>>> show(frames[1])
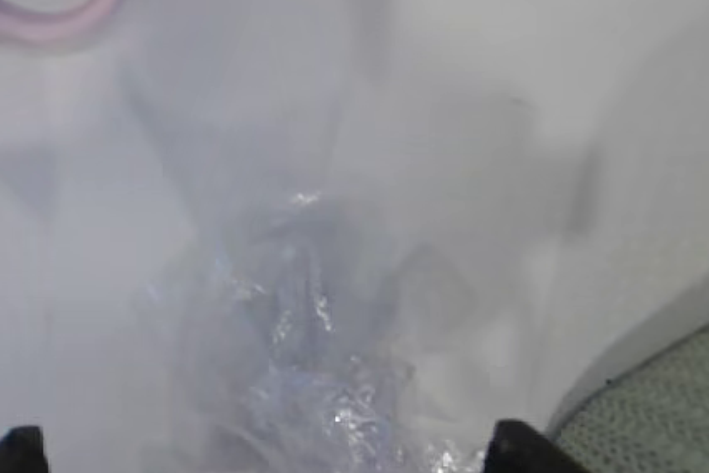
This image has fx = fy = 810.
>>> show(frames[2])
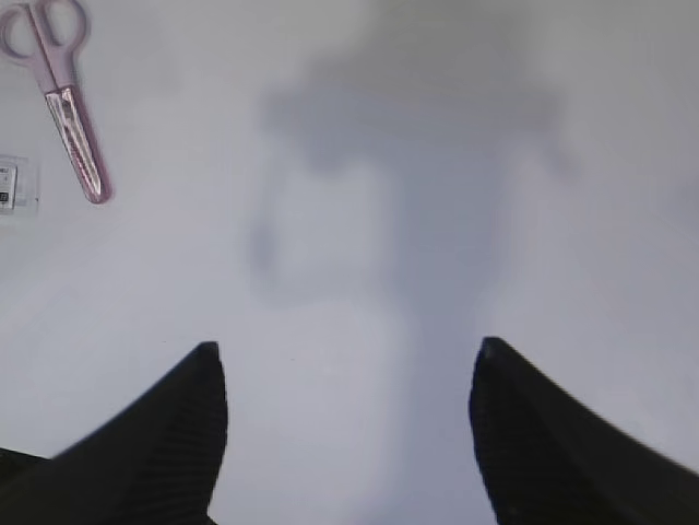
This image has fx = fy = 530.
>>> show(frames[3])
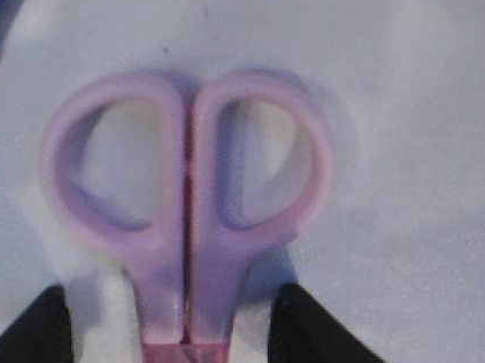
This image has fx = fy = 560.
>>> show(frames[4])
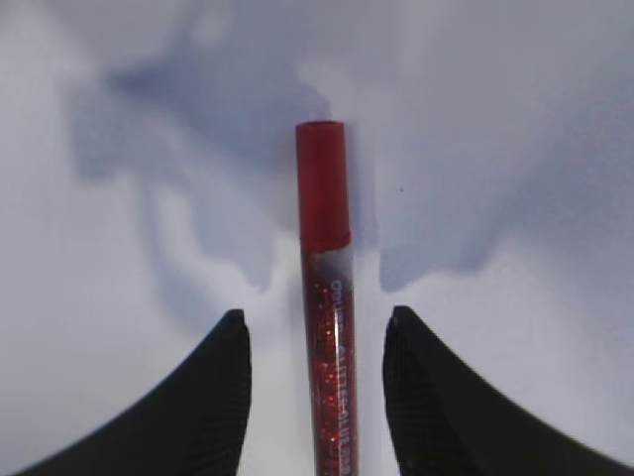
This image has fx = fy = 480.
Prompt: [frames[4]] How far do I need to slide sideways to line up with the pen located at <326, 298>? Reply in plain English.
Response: Around 0.003 metres right.

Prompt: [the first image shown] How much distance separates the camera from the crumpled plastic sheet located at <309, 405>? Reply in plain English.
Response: The crumpled plastic sheet located at <309, 405> sits about 0.190 metres away.

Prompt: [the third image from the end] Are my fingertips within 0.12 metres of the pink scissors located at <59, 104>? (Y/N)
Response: N

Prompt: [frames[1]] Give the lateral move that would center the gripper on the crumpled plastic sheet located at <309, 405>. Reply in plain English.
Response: It's 0.012 metres right.

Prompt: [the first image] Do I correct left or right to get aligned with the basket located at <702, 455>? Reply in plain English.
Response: Right for the basket located at <702, 455>.

